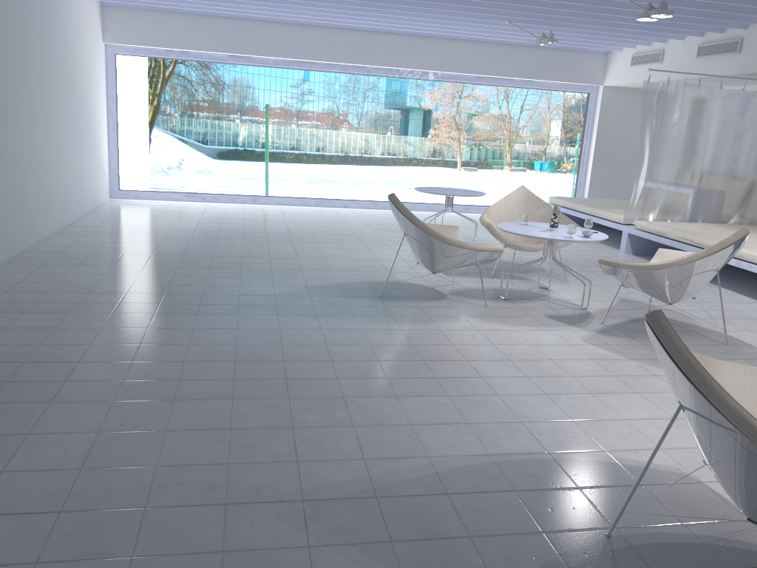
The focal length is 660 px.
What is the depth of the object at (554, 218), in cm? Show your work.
Opposite edges: (556, 204), (553, 228)
True size ≈ 18.2 cm
Size in pixels = √((556 - 553)² + (228 - 204)²) = 24 px
Depth = focal length × true size / size in pixels = 660 × 18.2 / 24 = 500.5 cm
